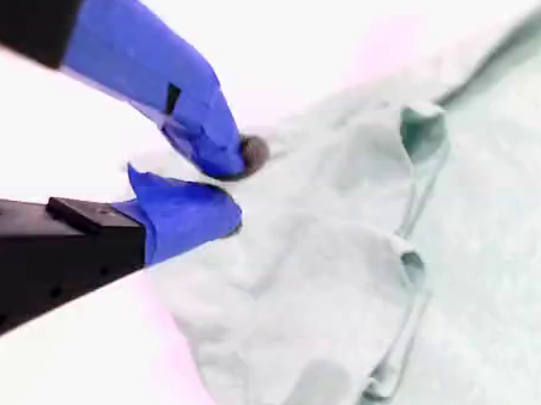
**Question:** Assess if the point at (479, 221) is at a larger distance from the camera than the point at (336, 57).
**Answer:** no

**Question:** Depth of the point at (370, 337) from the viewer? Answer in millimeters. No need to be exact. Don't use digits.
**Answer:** one hundred forty-six millimetres

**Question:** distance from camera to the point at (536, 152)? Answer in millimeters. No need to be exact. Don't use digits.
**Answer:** one hundred fifty-two millimetres

